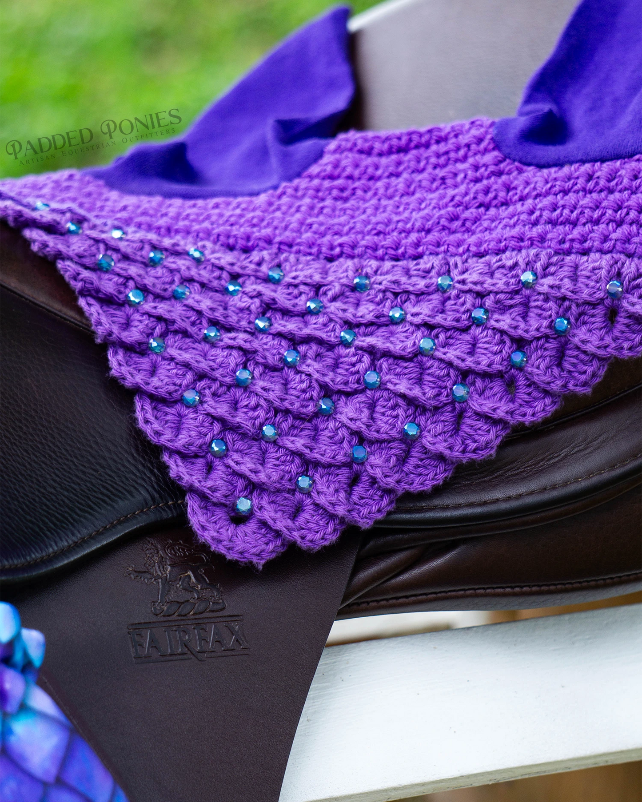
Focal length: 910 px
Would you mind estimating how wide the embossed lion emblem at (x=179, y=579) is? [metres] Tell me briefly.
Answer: The embossed lion emblem at (x=179, y=579) is roughly 0.037 meters across.
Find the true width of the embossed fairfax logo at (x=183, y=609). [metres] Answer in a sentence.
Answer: To fit around the embossed fairfax logo at (x=183, y=609), the fingers should spread 0.048 meters.
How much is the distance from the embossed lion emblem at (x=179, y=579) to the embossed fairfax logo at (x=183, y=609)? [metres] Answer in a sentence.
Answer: Taking depth into account, the embossed lion emblem at (x=179, y=579) and the embossed fairfax logo at (x=183, y=609) are 0.011 meters apart.
